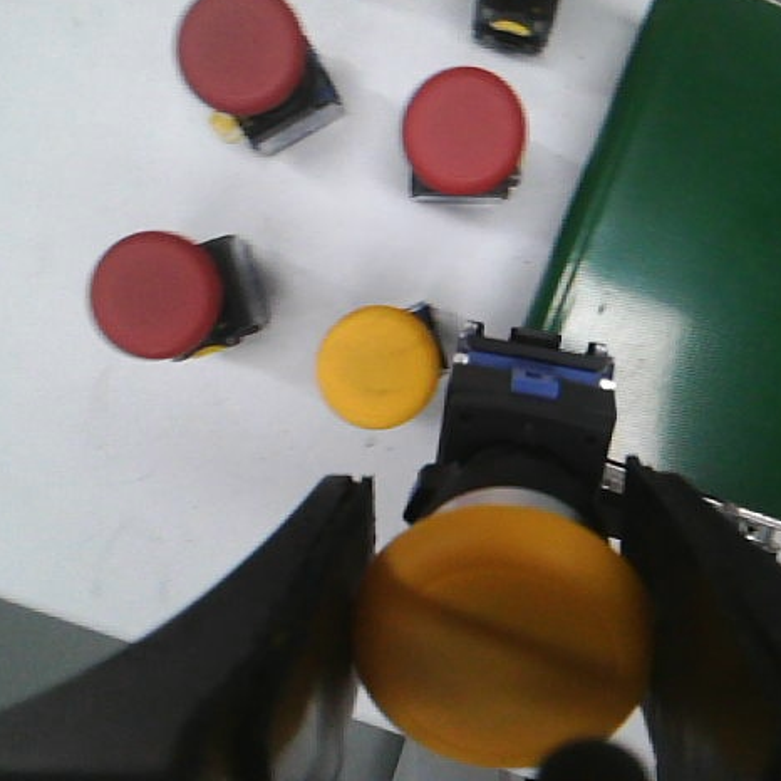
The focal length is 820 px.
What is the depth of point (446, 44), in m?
0.32
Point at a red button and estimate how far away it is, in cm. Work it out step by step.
Position in the image: (463, 131)
Edges: (464, 67), (464, 195)
Size in pixels = 195 - 67 = 128 px
Physical size ≈ 3.7 cm
Depth = focal length × physical size / size in pixels = 820 × 3.7 / 128 = 23.7 cm
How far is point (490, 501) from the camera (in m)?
0.11
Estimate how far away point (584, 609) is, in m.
0.10
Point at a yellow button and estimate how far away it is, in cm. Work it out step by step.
Position in the image: (377, 362)
Edges: (335, 410), (421, 324)
Size in pixels = √((421 - 335)² + (410 - 324)²) = 122 px
Physical size ≈ 3.8 cm
Depth = focal length × physical size / size in pixels = 820 × 3.8 / 122 = 25.5 cm
